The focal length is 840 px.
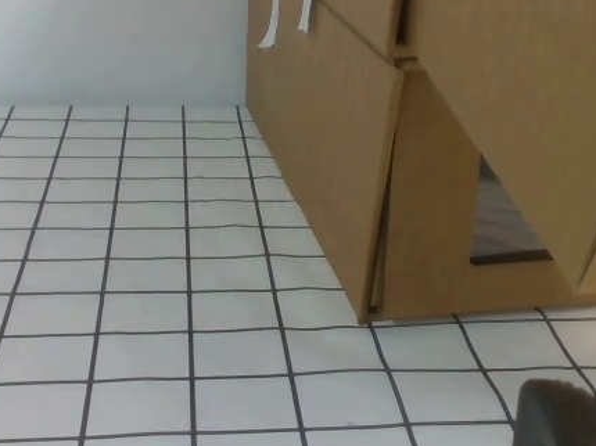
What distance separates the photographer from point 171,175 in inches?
21.54

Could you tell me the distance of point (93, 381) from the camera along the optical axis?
1.151 feet

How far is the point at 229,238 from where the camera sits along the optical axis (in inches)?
18.49

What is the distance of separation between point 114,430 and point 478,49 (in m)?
0.193

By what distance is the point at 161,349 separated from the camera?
0.372 metres

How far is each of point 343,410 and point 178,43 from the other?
1.288 ft

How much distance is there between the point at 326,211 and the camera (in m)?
0.446

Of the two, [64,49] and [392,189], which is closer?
[392,189]

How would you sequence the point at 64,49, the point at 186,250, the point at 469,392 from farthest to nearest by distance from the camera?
the point at 64,49 > the point at 186,250 > the point at 469,392

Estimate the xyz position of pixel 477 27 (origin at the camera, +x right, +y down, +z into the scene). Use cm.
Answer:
(5.6, -6.2, 27.2)

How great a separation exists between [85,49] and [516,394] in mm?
434

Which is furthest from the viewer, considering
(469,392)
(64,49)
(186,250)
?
(64,49)

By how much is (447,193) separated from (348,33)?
0.285 ft

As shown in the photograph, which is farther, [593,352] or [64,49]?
[64,49]

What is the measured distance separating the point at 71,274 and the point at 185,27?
277 mm

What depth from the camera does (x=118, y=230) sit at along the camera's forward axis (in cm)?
47.6

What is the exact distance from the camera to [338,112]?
1.350ft

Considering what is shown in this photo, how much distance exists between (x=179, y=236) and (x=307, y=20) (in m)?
0.136

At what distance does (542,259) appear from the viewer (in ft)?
1.311

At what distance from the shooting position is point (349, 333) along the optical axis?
38.9 centimetres

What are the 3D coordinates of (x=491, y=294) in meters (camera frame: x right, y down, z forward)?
(0.092, 0.034, 0.402)

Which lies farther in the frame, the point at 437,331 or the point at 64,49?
the point at 64,49

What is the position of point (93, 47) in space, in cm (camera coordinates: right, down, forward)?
(-15.4, -13.2, 64.2)
